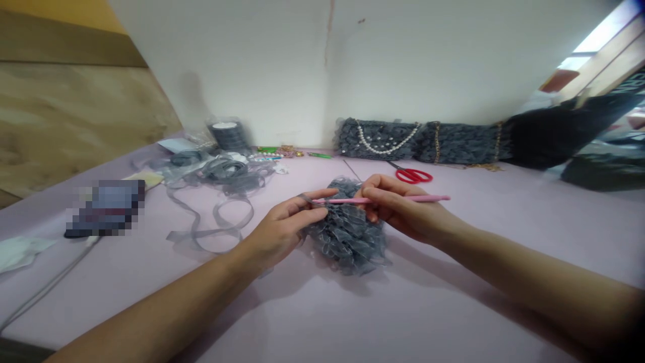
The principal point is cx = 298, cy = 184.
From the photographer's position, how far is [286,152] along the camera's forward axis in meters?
0.52

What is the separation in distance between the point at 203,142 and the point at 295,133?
0.32 metres

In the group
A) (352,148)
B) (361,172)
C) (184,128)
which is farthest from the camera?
(184,128)

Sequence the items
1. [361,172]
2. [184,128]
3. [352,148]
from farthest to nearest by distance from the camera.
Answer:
1. [184,128]
2. [352,148]
3. [361,172]

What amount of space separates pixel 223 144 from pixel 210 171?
0.505 feet

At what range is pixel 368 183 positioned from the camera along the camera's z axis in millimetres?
199

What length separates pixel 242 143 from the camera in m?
0.51

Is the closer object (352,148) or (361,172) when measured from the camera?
(361,172)

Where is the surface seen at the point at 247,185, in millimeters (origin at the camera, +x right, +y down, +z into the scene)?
(-124, 4, 380)

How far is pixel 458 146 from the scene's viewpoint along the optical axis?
0.44m

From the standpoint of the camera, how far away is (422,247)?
24.6cm

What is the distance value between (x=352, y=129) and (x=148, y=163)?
0.61 m

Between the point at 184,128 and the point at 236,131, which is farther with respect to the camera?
the point at 184,128

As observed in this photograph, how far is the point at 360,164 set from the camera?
1.568 feet

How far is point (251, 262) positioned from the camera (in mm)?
155

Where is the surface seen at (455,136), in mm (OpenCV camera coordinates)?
(438, -177, 434)

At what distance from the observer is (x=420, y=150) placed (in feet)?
1.54

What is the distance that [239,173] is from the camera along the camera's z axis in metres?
0.40

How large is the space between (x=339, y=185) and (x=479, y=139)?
469 mm

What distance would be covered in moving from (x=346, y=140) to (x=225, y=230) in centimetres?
43.7

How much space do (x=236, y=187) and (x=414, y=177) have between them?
17.69 inches

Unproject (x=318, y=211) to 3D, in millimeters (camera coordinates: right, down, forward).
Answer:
(24, 42, 183)
